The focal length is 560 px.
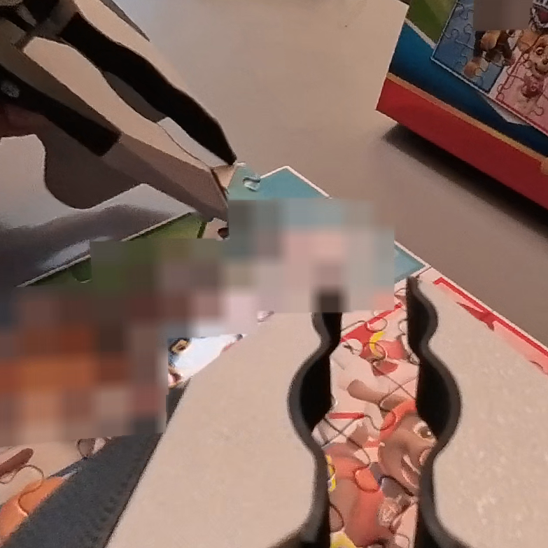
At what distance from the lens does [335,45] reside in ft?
1.537

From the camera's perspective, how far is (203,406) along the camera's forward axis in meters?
0.093

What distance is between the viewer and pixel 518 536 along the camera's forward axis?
0.062 m

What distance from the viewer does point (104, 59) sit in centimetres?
28.2

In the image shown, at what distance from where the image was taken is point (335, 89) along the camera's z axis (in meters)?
0.414
